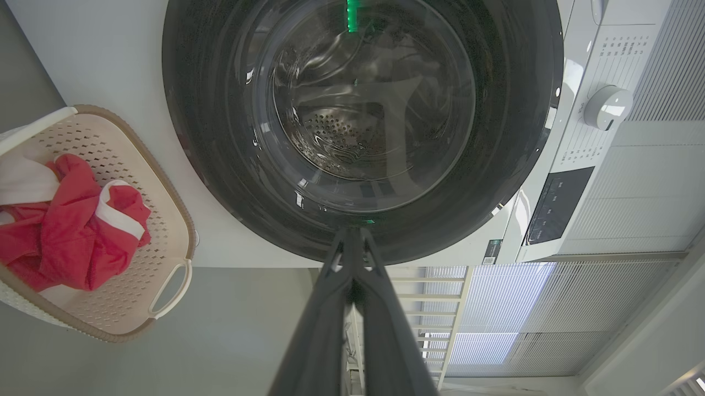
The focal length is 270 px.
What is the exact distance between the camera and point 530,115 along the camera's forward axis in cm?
30.0

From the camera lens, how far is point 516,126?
31.2 centimetres

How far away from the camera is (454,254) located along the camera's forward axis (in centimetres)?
47.7

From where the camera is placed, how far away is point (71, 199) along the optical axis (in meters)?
0.31

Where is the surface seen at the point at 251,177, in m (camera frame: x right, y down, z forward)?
(-0.141, -0.018, 0.378)

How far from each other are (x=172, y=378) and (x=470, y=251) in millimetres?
678

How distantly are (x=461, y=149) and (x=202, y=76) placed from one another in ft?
1.09

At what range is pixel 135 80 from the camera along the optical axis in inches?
13.61

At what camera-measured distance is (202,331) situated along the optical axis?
26.78 inches

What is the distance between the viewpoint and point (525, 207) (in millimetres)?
420

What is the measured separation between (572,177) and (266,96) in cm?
45.6

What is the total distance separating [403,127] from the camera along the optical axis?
380mm

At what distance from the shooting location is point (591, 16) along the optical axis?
0.916 feet

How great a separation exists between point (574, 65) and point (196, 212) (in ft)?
1.91

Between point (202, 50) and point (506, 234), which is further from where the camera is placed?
point (506, 234)

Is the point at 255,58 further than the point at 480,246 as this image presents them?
No

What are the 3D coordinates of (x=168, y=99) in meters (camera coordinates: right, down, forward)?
(-0.224, -0.112, 0.325)

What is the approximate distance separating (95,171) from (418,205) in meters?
0.48

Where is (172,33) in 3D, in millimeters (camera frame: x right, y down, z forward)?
(-194, -171, 284)

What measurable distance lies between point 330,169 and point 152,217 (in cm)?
31.6
